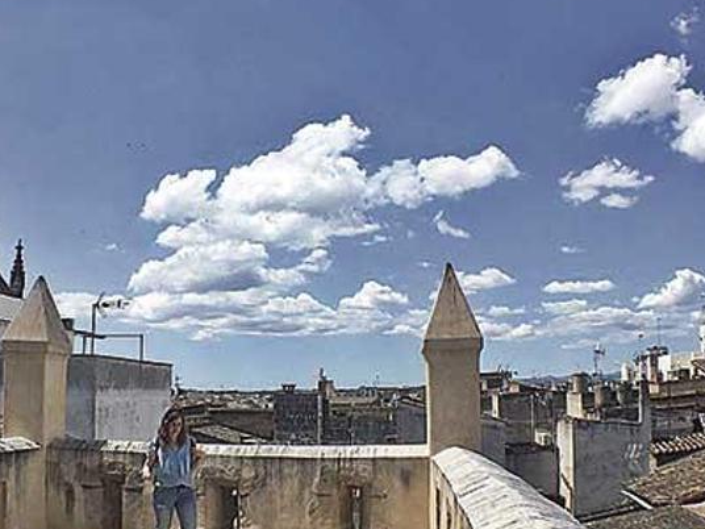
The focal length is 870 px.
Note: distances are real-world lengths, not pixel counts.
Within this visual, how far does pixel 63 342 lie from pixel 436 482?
4.39 m

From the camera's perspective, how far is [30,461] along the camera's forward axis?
8.64 meters

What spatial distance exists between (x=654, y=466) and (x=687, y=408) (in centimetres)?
2137

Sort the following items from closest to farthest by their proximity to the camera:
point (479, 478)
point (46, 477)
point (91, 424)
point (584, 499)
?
point (479, 478), point (46, 477), point (91, 424), point (584, 499)

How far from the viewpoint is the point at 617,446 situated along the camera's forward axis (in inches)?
1301

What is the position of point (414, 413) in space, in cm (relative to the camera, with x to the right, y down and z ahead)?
(218, 527, 3115)

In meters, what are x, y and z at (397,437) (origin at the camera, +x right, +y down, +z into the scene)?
(1.71, 6.61, 33.69)

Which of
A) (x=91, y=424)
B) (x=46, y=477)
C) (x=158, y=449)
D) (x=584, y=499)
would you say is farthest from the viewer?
(x=584, y=499)

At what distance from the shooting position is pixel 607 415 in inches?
1620

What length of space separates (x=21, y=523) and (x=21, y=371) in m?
1.55

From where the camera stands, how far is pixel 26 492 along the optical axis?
28.0ft

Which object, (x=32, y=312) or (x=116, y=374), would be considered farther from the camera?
(x=116, y=374)

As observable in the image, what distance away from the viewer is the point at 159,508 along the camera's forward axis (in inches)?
293

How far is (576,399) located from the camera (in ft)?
144

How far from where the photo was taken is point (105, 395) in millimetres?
22050

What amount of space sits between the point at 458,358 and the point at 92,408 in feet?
51.2

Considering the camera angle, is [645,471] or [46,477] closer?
[46,477]

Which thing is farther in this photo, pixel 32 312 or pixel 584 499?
pixel 584 499

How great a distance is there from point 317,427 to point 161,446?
29346mm

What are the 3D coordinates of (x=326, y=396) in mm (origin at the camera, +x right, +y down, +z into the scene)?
(-1291, 6529, 43227)

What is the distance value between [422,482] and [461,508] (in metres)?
3.29

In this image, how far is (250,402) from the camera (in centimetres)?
5880

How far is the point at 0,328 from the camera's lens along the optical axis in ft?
105
